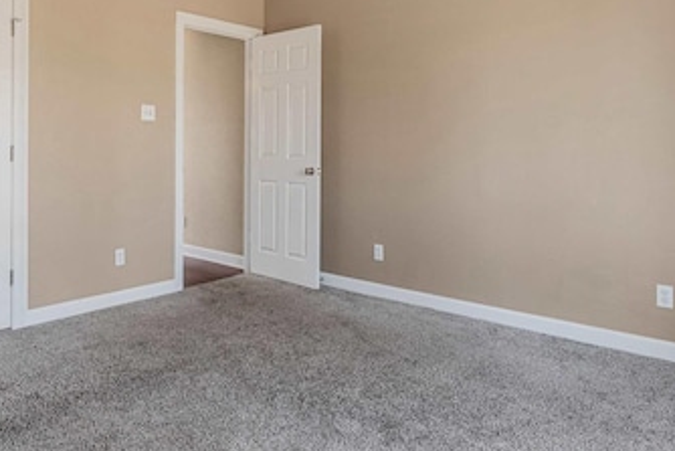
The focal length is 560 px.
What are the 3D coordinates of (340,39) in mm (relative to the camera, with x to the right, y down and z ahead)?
(10, -1511, 4397)

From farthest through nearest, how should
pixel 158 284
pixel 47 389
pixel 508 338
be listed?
pixel 158 284, pixel 508 338, pixel 47 389

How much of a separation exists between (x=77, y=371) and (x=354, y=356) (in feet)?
4.78

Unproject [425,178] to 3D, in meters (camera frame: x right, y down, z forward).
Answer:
(0.61, -0.36, 4.10)

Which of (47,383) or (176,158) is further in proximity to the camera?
(176,158)

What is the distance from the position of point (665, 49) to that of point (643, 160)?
60 centimetres

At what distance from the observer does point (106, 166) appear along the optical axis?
3.77 metres

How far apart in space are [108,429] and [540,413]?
1825 millimetres

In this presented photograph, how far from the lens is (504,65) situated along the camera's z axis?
3681 mm

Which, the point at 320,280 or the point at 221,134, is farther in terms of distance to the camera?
the point at 221,134

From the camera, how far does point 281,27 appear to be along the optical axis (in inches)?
186

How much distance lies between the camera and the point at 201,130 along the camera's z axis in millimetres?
5723

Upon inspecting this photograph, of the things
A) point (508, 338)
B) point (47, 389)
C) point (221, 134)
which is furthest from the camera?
point (221, 134)

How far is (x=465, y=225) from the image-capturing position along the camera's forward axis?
156 inches

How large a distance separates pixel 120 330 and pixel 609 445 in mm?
2596

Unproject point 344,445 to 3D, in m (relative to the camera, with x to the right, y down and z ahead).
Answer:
(0.01, 0.83, 2.28)

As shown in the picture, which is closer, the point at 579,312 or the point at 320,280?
the point at 579,312

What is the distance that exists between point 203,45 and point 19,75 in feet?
8.40

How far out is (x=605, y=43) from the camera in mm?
3310

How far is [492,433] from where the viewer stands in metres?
2.45

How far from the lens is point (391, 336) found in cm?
355

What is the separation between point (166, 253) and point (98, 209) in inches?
27.1

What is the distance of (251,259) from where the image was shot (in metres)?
5.00
